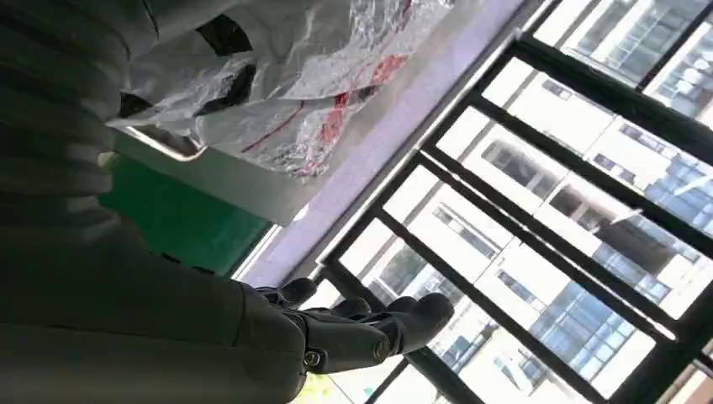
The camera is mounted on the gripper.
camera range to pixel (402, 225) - 247.6 cm.
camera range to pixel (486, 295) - 216.0 cm.
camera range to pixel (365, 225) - 256.2 cm.
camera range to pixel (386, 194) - 257.0 cm.
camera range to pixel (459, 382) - 205.3 cm.
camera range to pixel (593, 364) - 187.5 cm.
